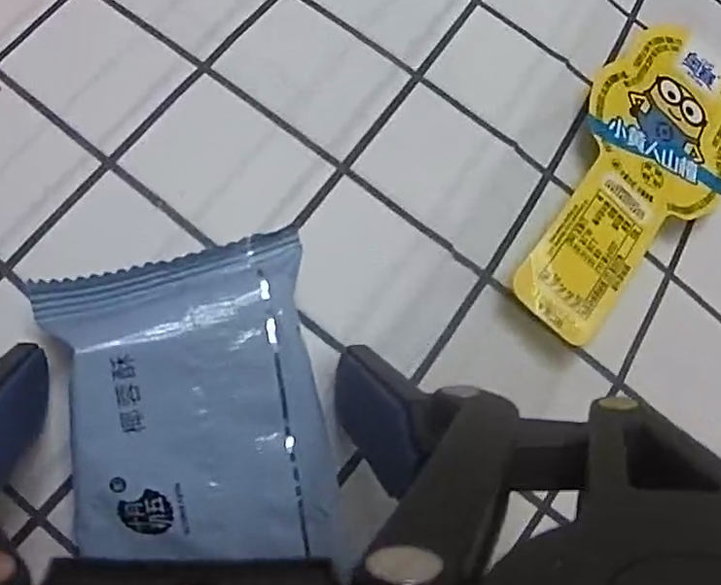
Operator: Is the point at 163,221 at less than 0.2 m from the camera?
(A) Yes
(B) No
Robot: (A)
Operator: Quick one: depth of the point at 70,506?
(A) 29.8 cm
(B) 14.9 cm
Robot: (B)
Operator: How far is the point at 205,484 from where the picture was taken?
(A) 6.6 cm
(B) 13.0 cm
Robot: (B)
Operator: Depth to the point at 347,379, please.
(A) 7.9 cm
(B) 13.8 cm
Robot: (B)
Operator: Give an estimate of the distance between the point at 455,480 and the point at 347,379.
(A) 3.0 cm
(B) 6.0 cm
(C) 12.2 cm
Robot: (B)
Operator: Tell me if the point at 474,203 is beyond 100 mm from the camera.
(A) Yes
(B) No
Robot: (A)
